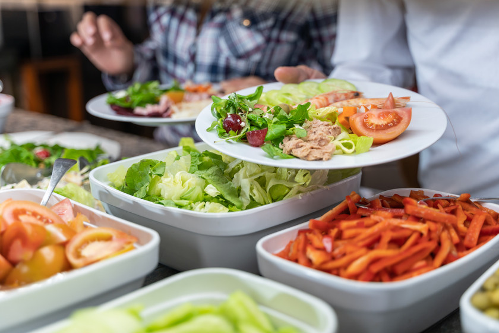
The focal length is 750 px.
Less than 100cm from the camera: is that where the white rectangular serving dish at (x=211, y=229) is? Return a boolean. true
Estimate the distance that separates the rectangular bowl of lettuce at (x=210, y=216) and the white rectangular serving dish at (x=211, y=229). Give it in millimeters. 15mm
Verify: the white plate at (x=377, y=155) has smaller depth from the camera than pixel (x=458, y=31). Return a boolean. true
